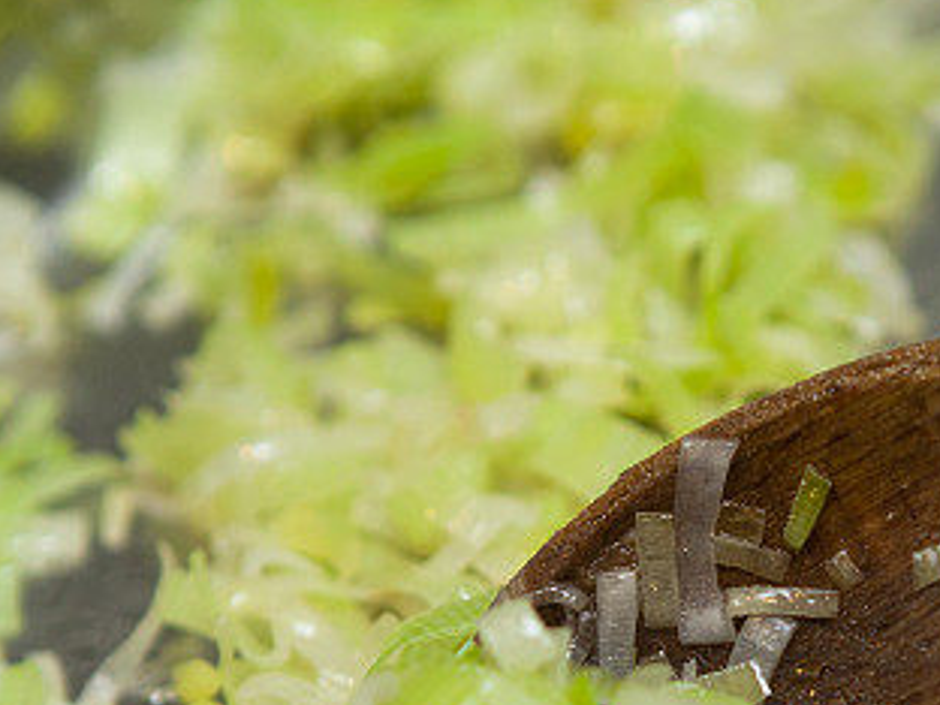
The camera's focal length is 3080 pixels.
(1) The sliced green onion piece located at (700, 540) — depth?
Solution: About 0.242 metres
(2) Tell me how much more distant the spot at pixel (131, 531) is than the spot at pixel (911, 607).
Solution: About 0.052 metres
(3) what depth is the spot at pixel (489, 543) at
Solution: About 0.273 metres
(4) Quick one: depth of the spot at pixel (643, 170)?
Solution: About 0.317 metres
